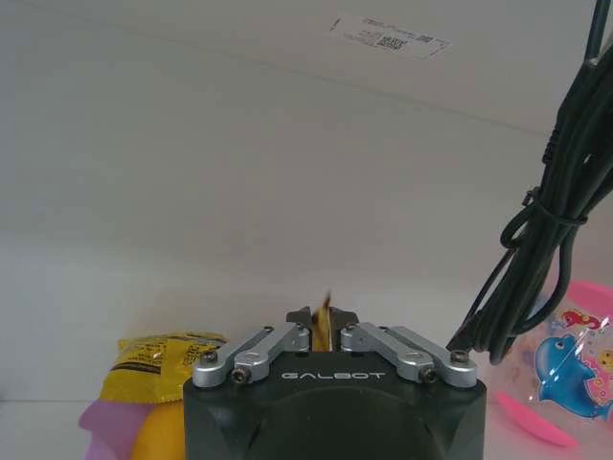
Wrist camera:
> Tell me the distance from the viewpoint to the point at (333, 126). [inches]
15.0
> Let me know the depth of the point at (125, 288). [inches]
14.4
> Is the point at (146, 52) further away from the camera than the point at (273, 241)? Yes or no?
No.
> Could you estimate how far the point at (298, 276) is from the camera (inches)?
15.9
